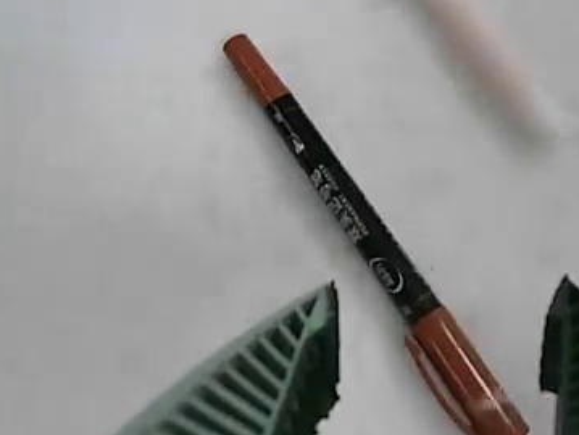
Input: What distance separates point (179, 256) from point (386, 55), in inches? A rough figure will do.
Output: 4 in
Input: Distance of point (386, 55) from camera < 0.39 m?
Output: yes
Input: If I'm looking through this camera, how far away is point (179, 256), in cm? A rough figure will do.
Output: 23 cm
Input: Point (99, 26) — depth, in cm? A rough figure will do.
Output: 25 cm
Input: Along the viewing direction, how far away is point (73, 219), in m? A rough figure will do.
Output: 0.24 m
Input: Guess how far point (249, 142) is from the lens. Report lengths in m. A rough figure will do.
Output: 0.23 m
